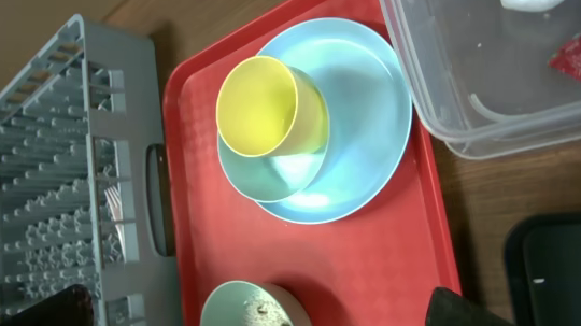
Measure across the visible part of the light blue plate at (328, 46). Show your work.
Physical size ≈ 17.5 cm
Opposite edges: (335, 18), (335, 220)
Size in pixels = 220 − 18 = 202 px
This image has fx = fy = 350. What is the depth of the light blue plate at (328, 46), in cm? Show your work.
Depth = focal length × physical size ÷ size in pixels = 350 × 17.5 ÷ 202 = 30.3 cm
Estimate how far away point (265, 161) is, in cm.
35.7
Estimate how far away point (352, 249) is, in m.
0.31
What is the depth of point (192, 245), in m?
0.43
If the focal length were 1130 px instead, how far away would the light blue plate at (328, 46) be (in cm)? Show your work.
Depth = focal length × physical size ÷ size in pixels = 1130 × 17.5 ÷ 202 = 97.9 cm
